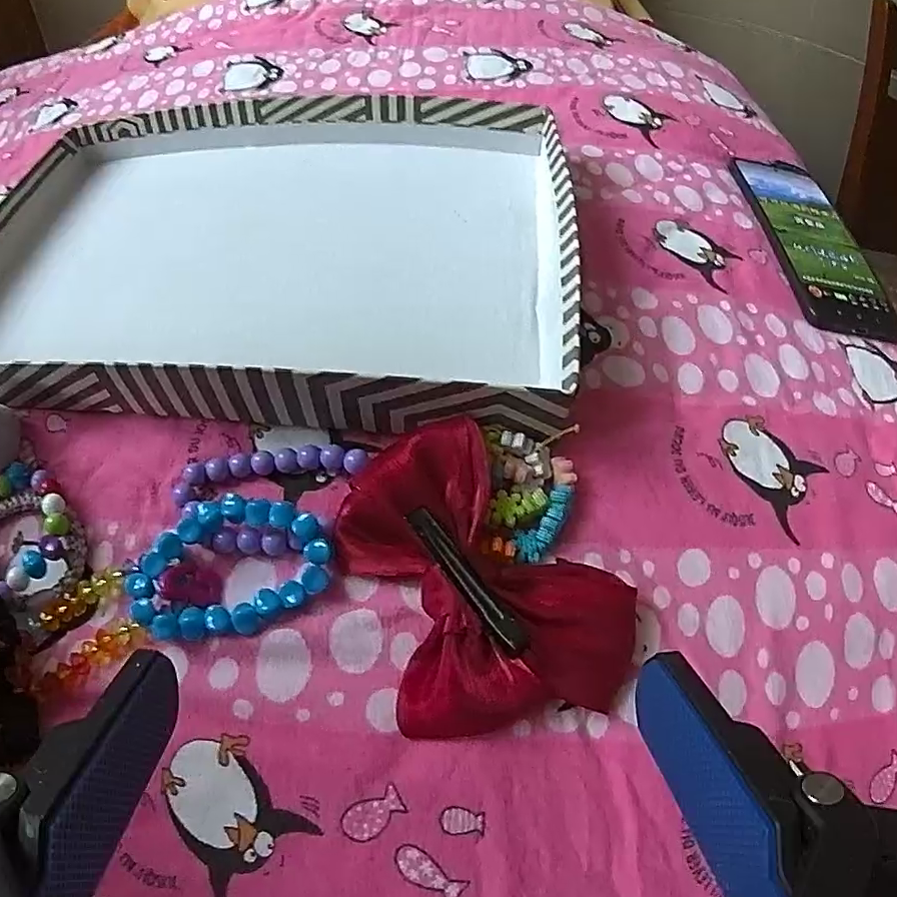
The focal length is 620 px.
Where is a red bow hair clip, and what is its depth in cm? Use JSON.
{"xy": [522, 638], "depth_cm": 18.0}
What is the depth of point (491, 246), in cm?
29.5
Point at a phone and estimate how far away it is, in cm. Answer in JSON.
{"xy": [839, 289], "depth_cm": 27.8}
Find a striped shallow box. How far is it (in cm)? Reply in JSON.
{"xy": [377, 402], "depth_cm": 22.0}
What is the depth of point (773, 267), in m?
0.293
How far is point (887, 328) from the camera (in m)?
0.265
